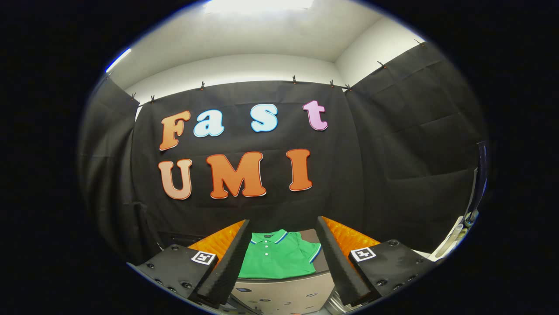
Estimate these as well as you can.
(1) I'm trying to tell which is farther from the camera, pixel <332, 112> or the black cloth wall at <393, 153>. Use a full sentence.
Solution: Between pixel <332, 112> and the black cloth wall at <393, 153>, the greater distance from the camera belongs to pixel <332, 112>.
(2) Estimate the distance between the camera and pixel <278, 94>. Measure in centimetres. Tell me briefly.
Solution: The range from the camera to pixel <278, 94> is 117.7 centimeters.
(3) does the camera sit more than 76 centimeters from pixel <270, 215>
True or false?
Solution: true
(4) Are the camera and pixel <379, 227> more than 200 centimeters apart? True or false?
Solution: false
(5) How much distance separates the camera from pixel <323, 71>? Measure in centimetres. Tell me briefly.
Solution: Along the camera's viewing axis, pixel <323, 71> is 177.9 centimeters out.
